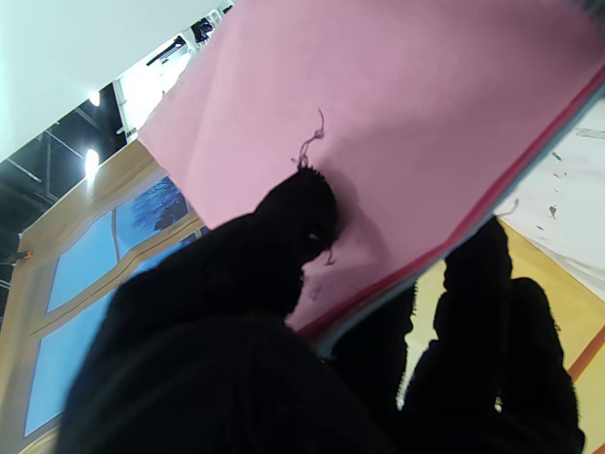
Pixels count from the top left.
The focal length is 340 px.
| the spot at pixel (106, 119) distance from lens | 4.63 m |
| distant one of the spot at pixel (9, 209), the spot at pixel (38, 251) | The spot at pixel (9, 209) |
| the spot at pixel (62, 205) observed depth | 1.14 m |
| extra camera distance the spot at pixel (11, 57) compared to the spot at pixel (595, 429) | 0.61 m |
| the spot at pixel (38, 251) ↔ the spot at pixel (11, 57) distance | 0.52 m |
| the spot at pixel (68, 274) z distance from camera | 0.90 m |
